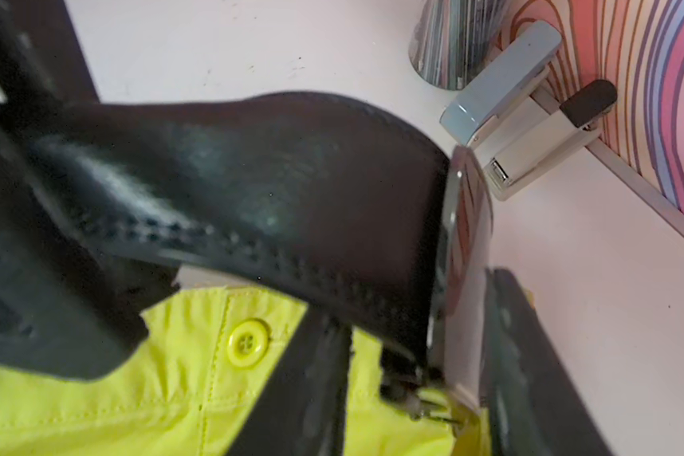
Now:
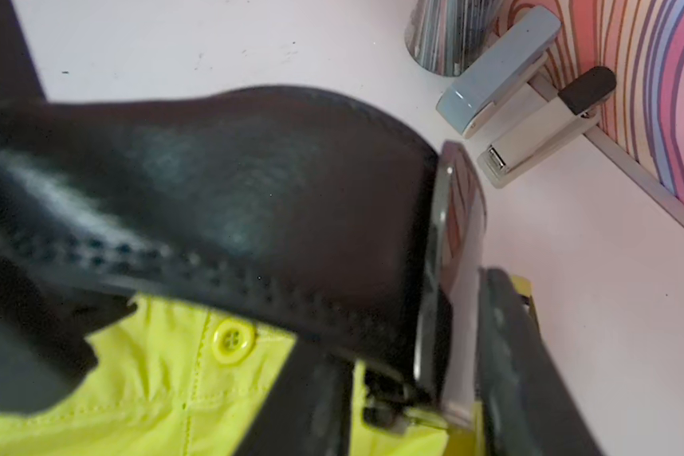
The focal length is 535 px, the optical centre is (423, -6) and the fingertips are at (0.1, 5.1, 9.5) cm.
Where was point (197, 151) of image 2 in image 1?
[234, 146]
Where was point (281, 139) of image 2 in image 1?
[306, 137]
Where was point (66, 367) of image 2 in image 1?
[122, 336]
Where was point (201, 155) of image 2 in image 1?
[238, 149]
